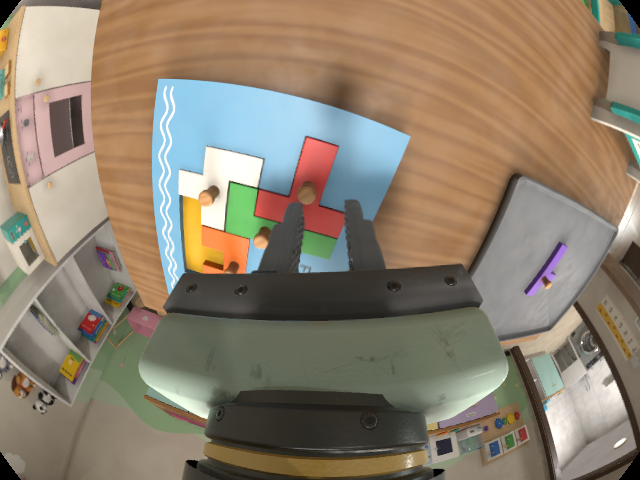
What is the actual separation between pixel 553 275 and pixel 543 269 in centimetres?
4.4

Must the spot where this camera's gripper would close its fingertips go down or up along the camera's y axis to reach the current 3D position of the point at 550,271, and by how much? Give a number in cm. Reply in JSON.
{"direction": "down", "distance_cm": 7.3}

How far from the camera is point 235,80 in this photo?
0.524 ft

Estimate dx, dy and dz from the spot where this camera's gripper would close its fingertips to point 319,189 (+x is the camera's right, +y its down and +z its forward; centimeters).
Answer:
(-0.3, -2.4, 3.2)

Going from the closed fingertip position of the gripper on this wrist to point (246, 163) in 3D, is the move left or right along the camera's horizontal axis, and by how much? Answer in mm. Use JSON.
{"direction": "left", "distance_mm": 66}

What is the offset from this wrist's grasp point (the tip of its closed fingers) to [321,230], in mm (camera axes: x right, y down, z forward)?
(-1, 10, 55)

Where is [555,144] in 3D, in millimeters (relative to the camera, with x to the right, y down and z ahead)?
(288, -117, 159)

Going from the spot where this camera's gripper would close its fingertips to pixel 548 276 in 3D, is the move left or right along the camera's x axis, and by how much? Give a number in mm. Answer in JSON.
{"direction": "right", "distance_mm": 394}

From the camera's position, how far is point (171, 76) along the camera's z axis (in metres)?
0.151

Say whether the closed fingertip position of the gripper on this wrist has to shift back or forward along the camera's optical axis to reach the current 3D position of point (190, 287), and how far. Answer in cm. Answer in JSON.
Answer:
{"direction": "back", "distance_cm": 8.8}

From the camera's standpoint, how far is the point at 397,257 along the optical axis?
0.260 metres

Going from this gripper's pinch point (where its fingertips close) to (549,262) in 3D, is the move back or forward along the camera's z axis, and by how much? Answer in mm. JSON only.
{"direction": "forward", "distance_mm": 81}

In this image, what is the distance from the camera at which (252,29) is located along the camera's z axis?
0.133 m

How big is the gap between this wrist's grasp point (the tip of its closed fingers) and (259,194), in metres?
0.071

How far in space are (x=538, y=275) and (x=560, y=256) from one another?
0.175 ft

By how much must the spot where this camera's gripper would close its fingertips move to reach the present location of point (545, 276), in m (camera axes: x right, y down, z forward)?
(0.379, 0.081, 0.092)

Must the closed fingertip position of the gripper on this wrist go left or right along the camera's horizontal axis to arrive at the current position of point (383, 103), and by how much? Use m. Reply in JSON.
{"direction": "right", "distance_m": 0.052}

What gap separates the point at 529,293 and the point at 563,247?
0.335ft

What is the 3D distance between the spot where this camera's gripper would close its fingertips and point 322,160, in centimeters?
4.9

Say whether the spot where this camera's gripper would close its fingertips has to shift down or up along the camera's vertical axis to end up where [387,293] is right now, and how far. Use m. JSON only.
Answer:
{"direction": "down", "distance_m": 0.036}
